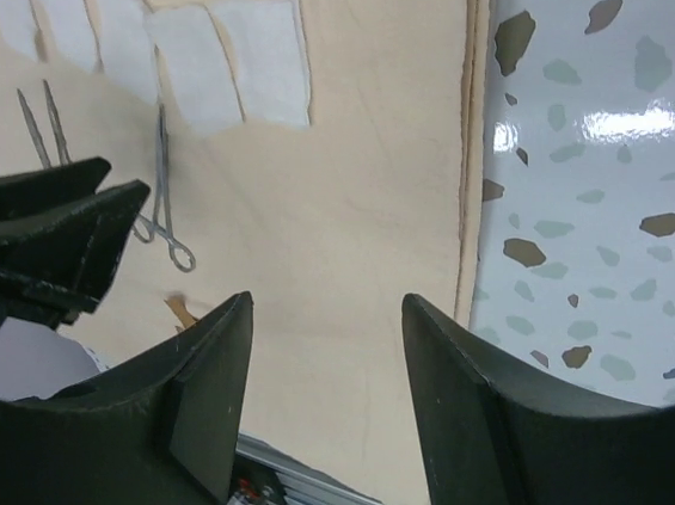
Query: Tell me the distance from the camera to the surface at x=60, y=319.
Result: approx. 274 millimeters
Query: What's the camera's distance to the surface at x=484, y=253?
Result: approx. 252 millimeters
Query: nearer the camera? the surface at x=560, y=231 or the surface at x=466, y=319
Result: the surface at x=560, y=231
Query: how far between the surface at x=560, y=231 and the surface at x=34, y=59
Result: approx. 394 millimeters
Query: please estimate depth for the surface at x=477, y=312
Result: approx. 276 millimeters
